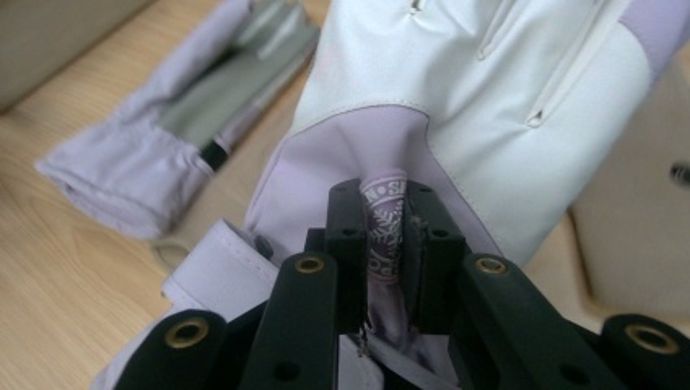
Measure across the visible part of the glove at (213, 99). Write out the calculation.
Actual size ≈ 22.5 cm
Edges: (85, 211), (305, 20)
Size in pixels = √((305 − 85)² + (211 − 20)²) = 291 px
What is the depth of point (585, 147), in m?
0.131
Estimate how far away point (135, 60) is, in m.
0.344
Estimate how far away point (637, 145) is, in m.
0.207
